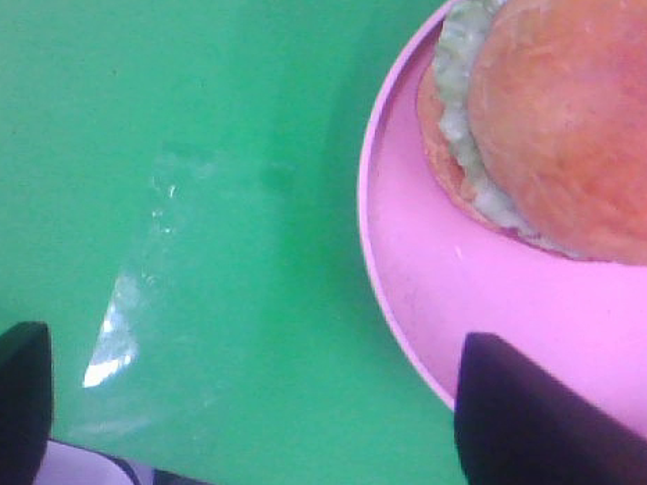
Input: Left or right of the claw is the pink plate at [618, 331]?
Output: right
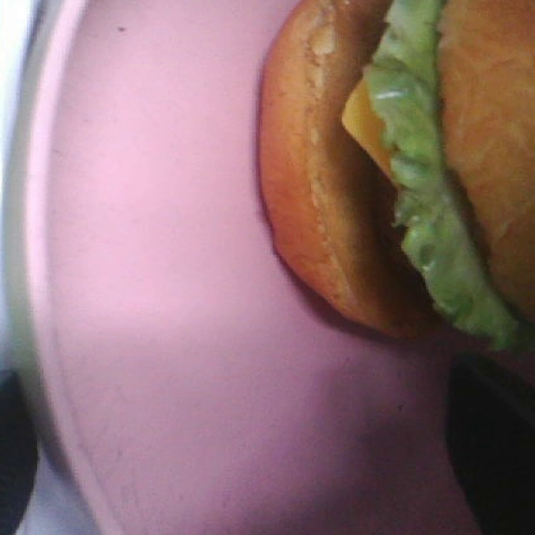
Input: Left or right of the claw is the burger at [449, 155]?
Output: right
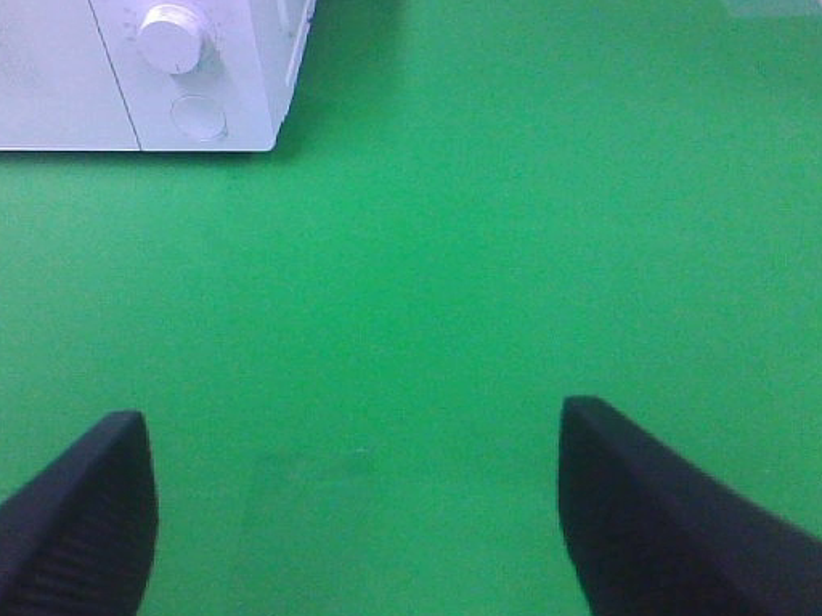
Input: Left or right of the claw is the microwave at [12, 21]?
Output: left
